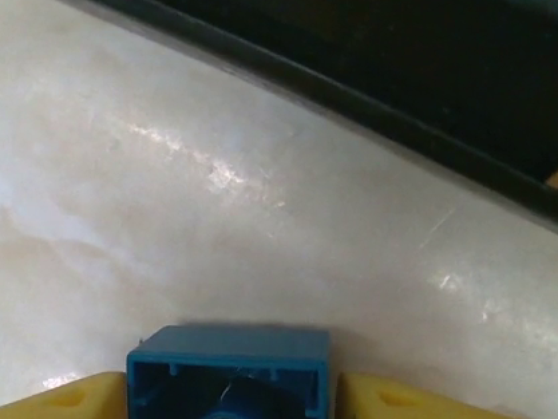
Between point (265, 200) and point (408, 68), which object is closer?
point (408, 68)

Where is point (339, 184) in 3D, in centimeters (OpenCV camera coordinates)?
(1.1, -0.5, 10.1)

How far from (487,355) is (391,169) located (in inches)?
1.49

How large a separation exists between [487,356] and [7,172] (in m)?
0.103

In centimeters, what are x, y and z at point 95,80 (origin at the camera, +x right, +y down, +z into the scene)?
(-3.8, -2.7, 10.6)

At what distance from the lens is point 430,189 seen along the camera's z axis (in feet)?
0.324

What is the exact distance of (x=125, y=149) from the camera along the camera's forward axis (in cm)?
10.6

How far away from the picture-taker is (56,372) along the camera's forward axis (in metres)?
0.110

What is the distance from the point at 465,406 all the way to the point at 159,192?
0.215ft

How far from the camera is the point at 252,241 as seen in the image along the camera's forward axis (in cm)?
10.3

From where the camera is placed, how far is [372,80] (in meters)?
0.066

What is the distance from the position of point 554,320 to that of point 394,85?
0.192 ft

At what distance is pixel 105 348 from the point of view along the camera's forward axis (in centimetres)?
10.8

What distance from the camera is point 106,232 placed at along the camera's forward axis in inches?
4.21

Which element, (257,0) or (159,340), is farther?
(159,340)

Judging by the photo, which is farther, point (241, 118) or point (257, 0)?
point (241, 118)

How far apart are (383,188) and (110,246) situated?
56 millimetres

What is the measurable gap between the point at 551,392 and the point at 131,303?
0.080 meters

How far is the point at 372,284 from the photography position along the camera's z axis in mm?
101

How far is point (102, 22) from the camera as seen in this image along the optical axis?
105mm

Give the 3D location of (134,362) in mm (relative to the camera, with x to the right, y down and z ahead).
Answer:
(-23, 25, 83)
